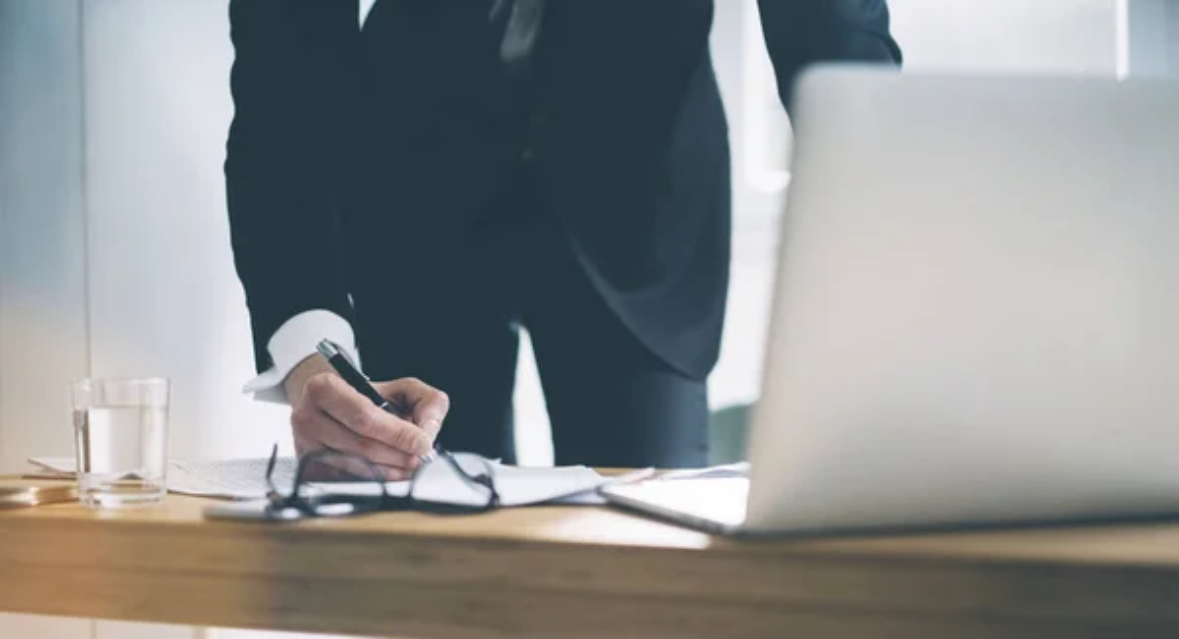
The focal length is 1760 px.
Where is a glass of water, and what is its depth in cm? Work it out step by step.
Pixel: (120, 439)
Edge pixels: (120, 506), (122, 378)
Size in the image = √((122 − 120)² + (506 − 378)²) = 128 px
Actual size ≈ 7.5 cm
Depth = focal length × actual size / size in the image = 1760 × 7.5 / 128 = 103.1 cm
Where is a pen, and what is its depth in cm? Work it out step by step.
Pixel: (360, 382)
Edge pixels: (321, 341), (433, 459)
Size in the image = √((433 − 321)² + (459 − 341)²) = 163 px
Actual size ≈ 11.7 cm
Depth = focal length × actual size / size in the image = 1760 × 11.7 / 163 = 126.3 cm
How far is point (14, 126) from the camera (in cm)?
191.2
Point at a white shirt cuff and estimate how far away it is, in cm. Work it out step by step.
Pixel: (299, 350)
Edge pixels: (244, 392), (340, 317)
Size in the image = √((340 − 244)² + (392 − 317)²) = 122 px
Actual size ≈ 9.5 cm
Depth = focal length × actual size / size in the image = 1760 × 9.5 / 122 = 137.0 cm
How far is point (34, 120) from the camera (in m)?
1.951
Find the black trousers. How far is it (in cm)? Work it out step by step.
Pixel: (562, 337)
Edge pixels: (413, 270), (704, 455)
Size in the image = √((704 − 413)² + (455 − 270)²) = 345 px
Actual size ≈ 33.5 cm
Depth = focal length × actual size / size in the image = 1760 × 33.5 / 345 = 170.9 cm
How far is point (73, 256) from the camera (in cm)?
203.9
